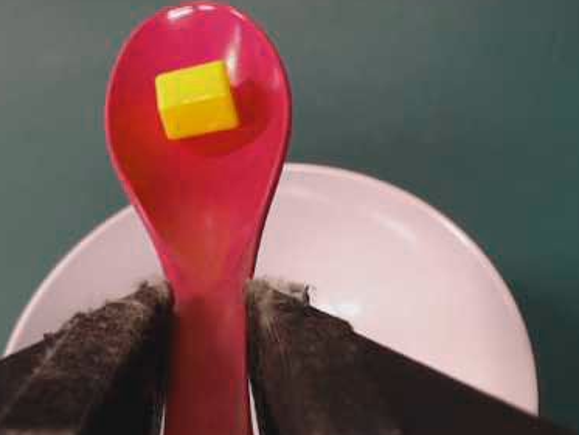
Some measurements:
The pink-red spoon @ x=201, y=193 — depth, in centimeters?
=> The camera is 17.7cm from the pink-red spoon @ x=201, y=193.
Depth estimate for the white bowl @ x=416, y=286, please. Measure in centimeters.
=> Roughly 32.1cm.
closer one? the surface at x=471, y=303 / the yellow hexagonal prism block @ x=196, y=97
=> Should be the yellow hexagonal prism block @ x=196, y=97.
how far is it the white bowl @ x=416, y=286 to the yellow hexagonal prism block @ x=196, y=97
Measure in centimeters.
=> 15.8cm or so.
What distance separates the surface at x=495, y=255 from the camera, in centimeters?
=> It's roughly 35.7cm from the lens.
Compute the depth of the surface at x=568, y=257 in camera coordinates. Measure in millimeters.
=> It's roughly 352mm from the lens.
